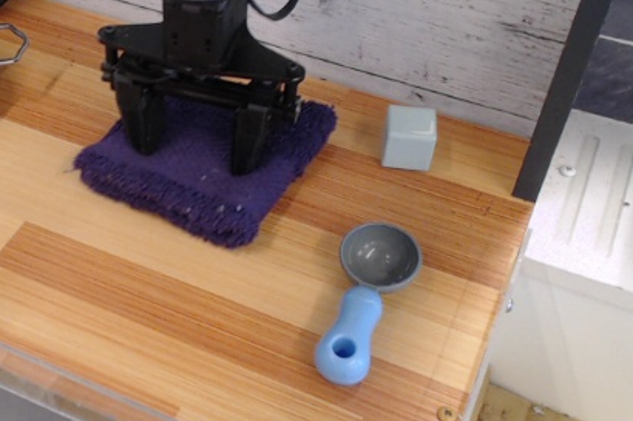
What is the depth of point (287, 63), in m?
0.44
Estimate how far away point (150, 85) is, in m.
0.47
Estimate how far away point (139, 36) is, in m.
0.46
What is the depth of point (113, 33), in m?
0.46
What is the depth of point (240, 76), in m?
0.44
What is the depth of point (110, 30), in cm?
46.1
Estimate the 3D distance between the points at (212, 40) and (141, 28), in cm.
5.0
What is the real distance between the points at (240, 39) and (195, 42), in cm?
3.3
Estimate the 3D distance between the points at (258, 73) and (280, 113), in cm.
2.7
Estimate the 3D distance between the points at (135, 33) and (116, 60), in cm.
1.7
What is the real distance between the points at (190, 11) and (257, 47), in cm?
4.6
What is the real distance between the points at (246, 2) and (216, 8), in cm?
4.6
